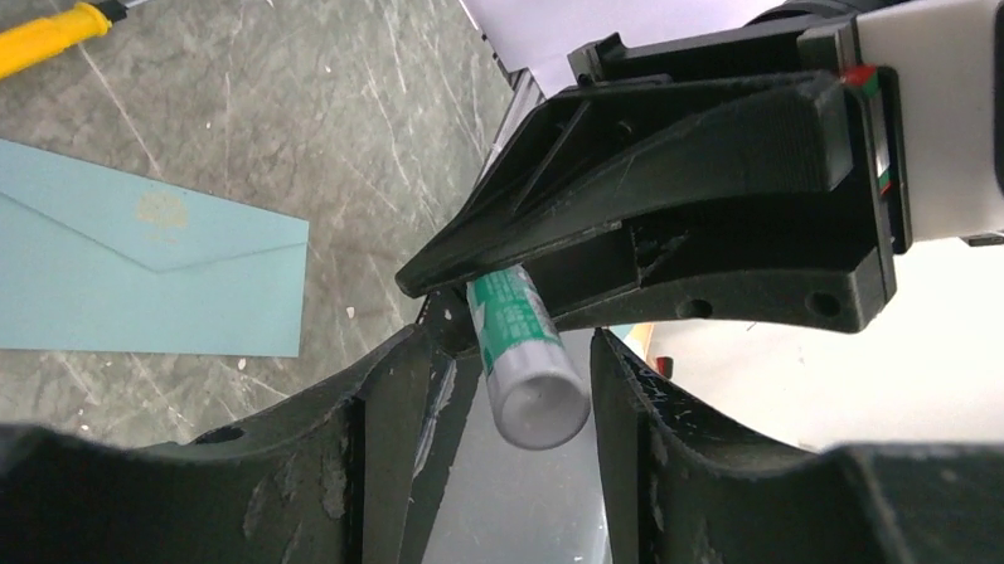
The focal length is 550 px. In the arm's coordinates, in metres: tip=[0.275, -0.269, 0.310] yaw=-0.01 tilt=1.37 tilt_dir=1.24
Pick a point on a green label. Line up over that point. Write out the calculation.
Green label: at (512, 320)
Going straight down, the gripper lands at: (71, 385)
Error right in the picture ≈ -0.022 m (as if seen from straight overhead; perspective puts the point's pixel right of the landing spot)
Error up in the picture ≈ -0.001 m
Picture right, in the arm's axes = (cos(yaw), sin(yaw)) = (cos(-0.01), sin(-0.01)) = (1.000, -0.010)
Picture up, in the arm's axes = (-sin(yaw), cos(yaw)) = (0.010, 1.000)
Move = error right · picture right + error up · picture up = -0.022 · (1.000, -0.010) + (-0.001) · (0.010, 1.000) = (-0.022, -0.001) m
New position = tip + move = (0.275, -0.269) + (-0.022, -0.001) = (0.253, -0.270) m
Length of the move = √((-0.022)² + (-0.001)²) = 0.022 m
Already lined up (within 0.02 m)? 0.022 ≥ 0.02, so no
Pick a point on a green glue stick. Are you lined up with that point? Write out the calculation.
Green glue stick: at (538, 392)
Going straight down, the gripper lands at: (71, 385)
Error right in the picture ≈ -0.031 m (as if seen from straight overhead; perspective puts the point's pixel right of the landing spot)
Error up in the picture ≈ -0.019 m
Picture right, in the arm's axes = (cos(yaw), sin(yaw)) = (cos(-0.01), sin(-0.01)) = (1.000, -0.010)
Picture up, in the arm's axes = (-sin(yaw), cos(yaw)) = (0.010, 1.000)
Move = error right · picture right + error up · picture up = -0.031 · (1.000, -0.010) + (-0.019) · (0.010, 1.000) = (-0.031, -0.019) m
New position = tip + move = (0.275, -0.269) + (-0.031, -0.019) = (0.244, -0.288) m
Length of the move = √((-0.031)² + (-0.019)²) = 0.036 m
Lined up (within 0.02 m)? 0.036 ≥ 0.02, so no
